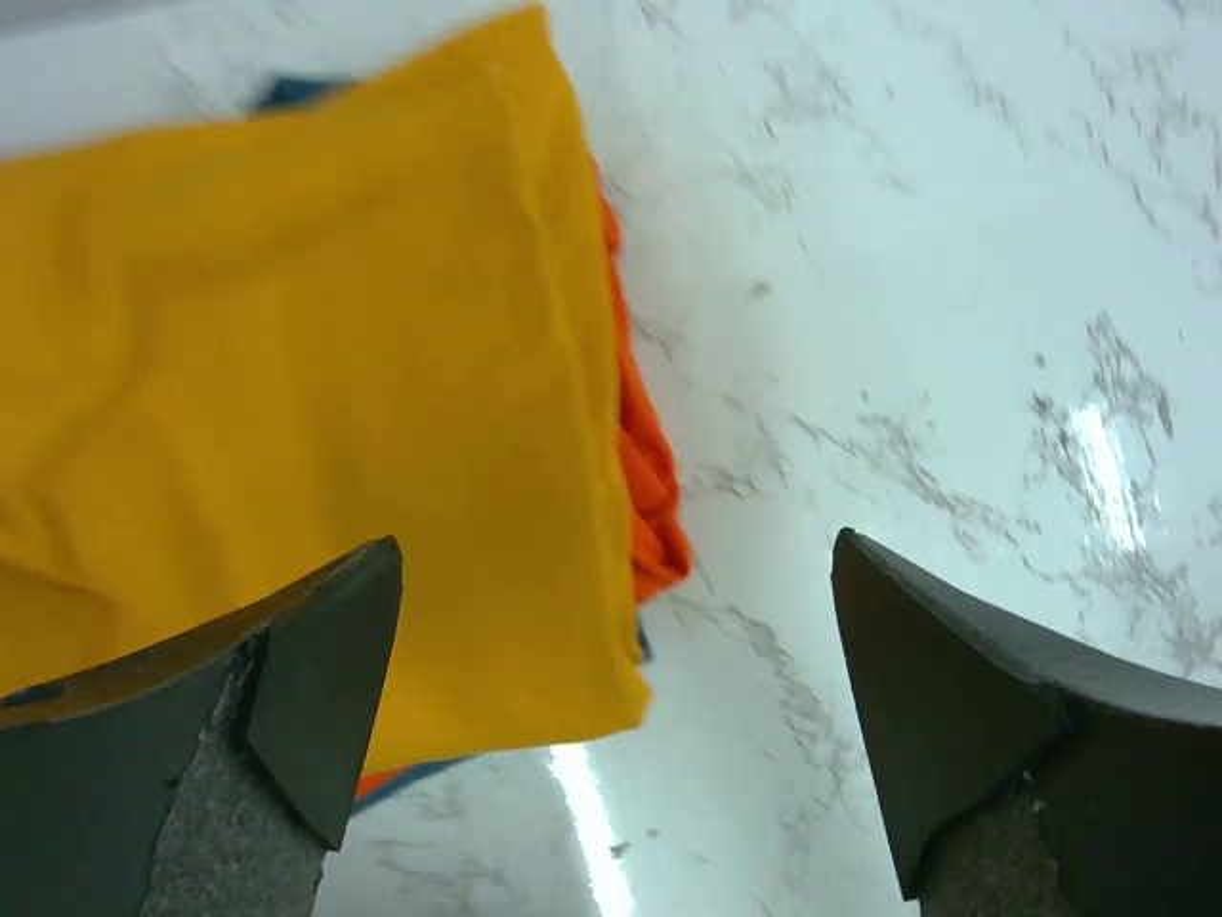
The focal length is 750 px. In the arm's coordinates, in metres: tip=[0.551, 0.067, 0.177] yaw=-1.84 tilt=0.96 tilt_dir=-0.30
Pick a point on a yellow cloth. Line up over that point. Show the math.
Yellow cloth: at (312, 333)
Going straight down, the gripper lands at: (605, 543)
Offset right in the image ≈ -0.085 m
Offset up in the image ≈ 0.061 m
Image right, in the arm's axes = (cos(yaw), sin(yaw)) = (cos(-1.84), sin(-1.84)) = (-0.266, -0.964)
Image up, in the arm's axes = (-sin(yaw), cos(yaw)) = (0.964, -0.266)
Move = offset right × image right + offset up × image up = -0.085 × (-0.266, -0.964) + 0.061 × (0.964, -0.266) = (0.081, 0.066) m
Goal = tip + move = (0.551, 0.067) + (0.081, 0.066) = (0.632, 0.133) m
Distance to move = √(0.081² + 0.066²) = 0.104 m
Already lined up (within 0.02 m)? 0.104 ≥ 0.02, so no
